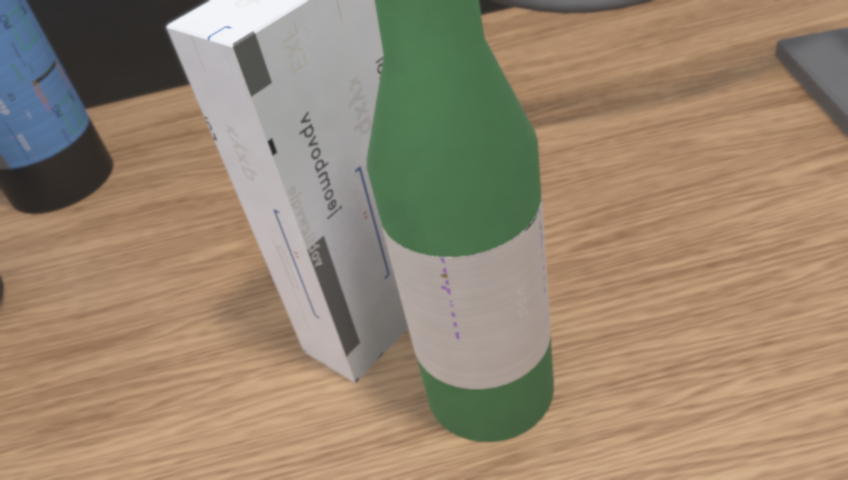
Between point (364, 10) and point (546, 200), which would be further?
point (546, 200)

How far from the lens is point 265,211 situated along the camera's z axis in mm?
302

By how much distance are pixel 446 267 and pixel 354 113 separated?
8.1 cm

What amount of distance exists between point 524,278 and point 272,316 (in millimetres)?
184

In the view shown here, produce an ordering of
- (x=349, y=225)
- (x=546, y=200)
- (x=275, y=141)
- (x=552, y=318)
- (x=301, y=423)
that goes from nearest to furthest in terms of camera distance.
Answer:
1. (x=275, y=141)
2. (x=349, y=225)
3. (x=301, y=423)
4. (x=552, y=318)
5. (x=546, y=200)

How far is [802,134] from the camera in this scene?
17.56 inches

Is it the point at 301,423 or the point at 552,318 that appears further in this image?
the point at 552,318

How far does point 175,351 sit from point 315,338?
0.298 feet

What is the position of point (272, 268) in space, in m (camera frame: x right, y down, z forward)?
(-0.069, 0.013, 0.337)

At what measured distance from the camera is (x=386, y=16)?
0.212 m

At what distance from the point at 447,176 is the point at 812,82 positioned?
34.5 cm

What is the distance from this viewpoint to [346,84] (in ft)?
0.937

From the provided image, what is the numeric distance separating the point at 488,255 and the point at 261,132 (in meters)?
0.092

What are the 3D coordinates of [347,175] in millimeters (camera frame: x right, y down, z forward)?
(-32, -27, 304)

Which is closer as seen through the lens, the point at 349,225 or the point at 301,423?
the point at 349,225

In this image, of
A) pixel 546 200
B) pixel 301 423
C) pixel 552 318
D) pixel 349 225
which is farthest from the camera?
pixel 546 200

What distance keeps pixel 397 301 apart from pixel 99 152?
286 millimetres

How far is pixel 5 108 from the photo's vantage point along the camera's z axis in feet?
1.510

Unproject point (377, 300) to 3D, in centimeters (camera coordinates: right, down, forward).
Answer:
(-2.2, 2.9, 35.1)

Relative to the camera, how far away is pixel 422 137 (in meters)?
0.226

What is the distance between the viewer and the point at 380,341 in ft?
1.197

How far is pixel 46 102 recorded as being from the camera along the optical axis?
47.6 centimetres

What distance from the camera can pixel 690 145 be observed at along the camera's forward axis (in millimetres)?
455
